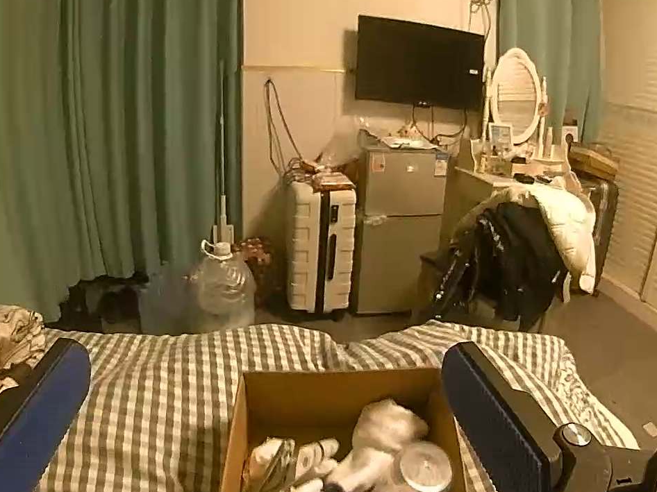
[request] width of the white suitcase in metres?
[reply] around 0.30 meters
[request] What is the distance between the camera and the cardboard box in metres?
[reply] around 0.45 meters
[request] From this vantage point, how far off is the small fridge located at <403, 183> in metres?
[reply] around 1.86 meters
